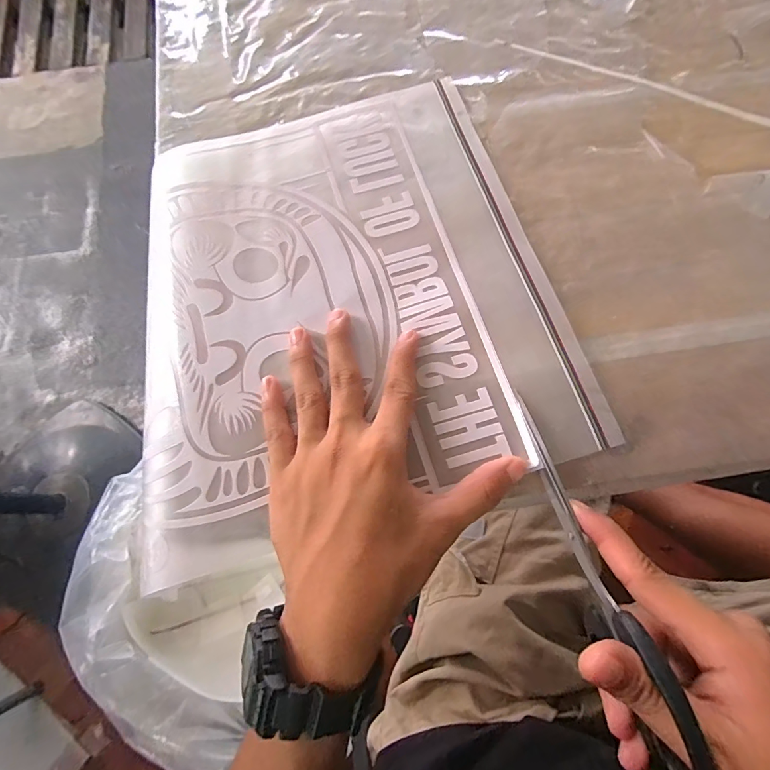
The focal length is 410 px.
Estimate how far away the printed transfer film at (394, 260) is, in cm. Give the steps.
Edge pixels: (142, 593), (620, 429)
True span ~ 34.1 cm
Span in the image = sqrt((620 - 142)**2 + (593 - 429)**2) = 505 px
Depth = focal length * true span / span in the image = 410 * 34.1 / 505 = 27.7 cm
